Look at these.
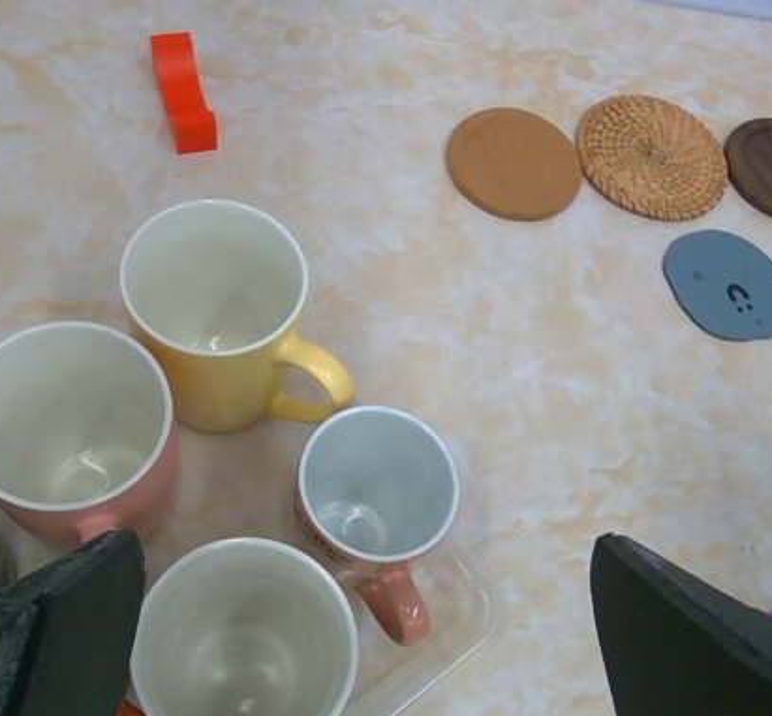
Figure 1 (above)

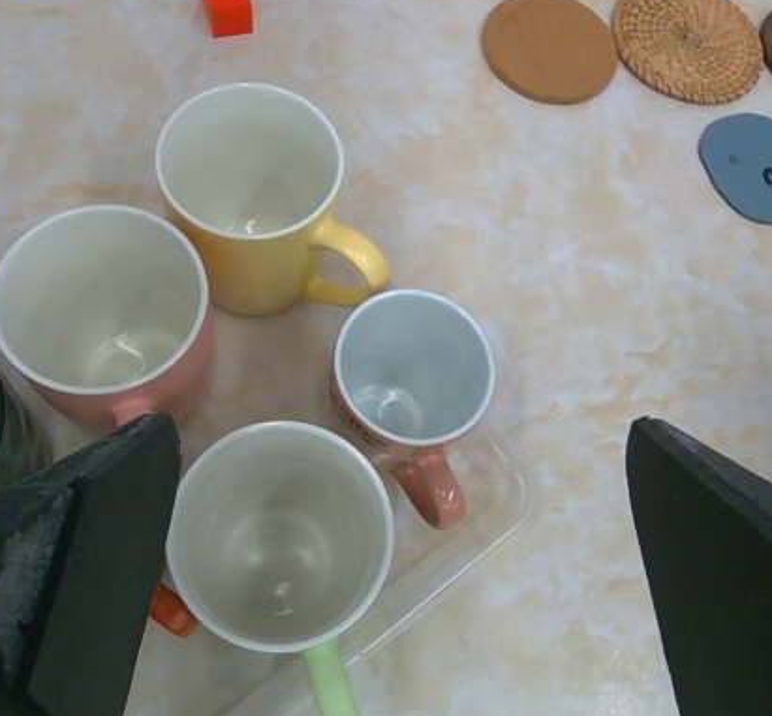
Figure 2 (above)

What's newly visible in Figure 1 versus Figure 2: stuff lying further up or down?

up

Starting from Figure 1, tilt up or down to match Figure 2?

down

